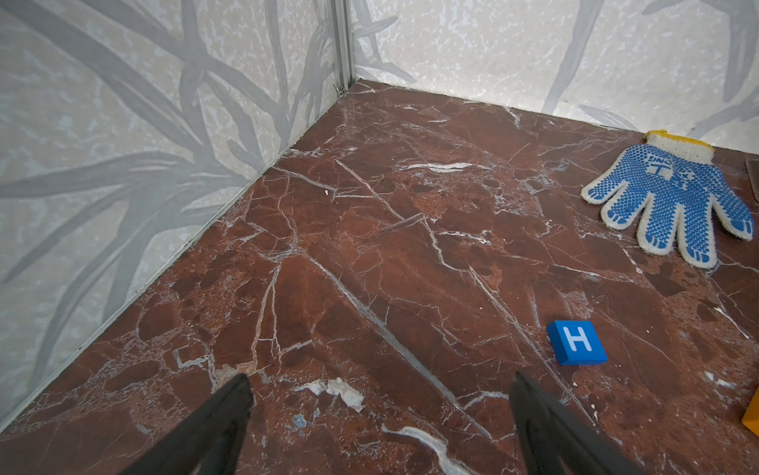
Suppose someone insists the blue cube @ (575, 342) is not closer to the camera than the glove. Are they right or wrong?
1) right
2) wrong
2)
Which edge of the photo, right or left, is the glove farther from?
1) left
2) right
1)
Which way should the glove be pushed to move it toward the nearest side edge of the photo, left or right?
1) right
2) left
1)
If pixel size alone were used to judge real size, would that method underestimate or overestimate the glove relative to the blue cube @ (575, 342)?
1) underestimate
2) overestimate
1)
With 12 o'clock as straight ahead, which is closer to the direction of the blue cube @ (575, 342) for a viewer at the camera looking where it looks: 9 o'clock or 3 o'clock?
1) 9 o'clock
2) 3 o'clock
2)
